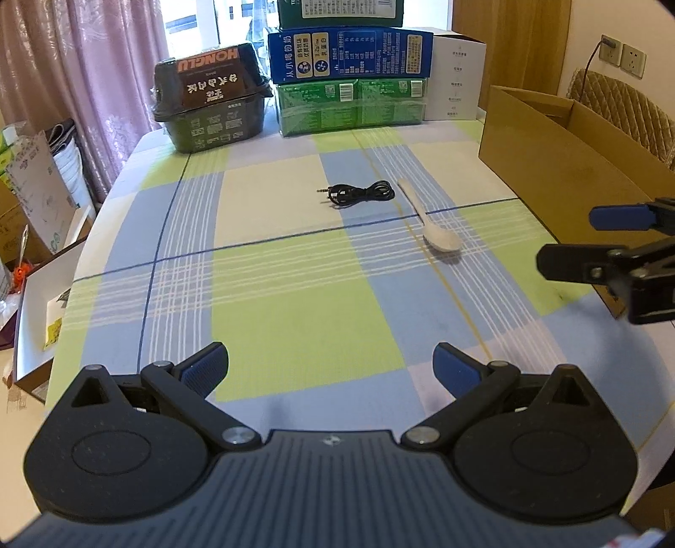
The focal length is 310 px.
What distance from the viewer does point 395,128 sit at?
525mm

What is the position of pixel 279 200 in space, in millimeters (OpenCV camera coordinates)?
(-64, -85, 381)

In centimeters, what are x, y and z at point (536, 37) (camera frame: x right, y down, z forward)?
(61.4, -69.7, 59.4)

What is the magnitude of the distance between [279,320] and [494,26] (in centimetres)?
89.3

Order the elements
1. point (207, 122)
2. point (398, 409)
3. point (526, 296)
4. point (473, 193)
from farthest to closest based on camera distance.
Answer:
point (207, 122), point (473, 193), point (526, 296), point (398, 409)

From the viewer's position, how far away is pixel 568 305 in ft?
0.842

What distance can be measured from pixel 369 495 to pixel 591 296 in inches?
14.01

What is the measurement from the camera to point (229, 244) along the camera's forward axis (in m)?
0.330

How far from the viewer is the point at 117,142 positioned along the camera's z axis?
3.859ft

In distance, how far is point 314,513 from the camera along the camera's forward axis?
40mm

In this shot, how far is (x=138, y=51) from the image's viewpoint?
3.087 feet

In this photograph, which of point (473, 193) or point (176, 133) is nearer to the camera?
point (473, 193)

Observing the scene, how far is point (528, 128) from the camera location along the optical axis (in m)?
0.319

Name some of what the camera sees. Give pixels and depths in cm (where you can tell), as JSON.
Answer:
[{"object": "dark tub", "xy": [210, 98], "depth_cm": 41.5}, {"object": "white spoon", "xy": [441, 241], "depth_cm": 31.9}, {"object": "black audio cable", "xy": [359, 193]}, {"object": "checked tablecloth", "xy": [296, 302], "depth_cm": 27.7}]

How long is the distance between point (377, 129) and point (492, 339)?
1.383ft

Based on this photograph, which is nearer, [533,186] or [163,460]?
[163,460]

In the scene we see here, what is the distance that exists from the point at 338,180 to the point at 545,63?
903 millimetres

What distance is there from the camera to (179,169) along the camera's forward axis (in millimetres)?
452
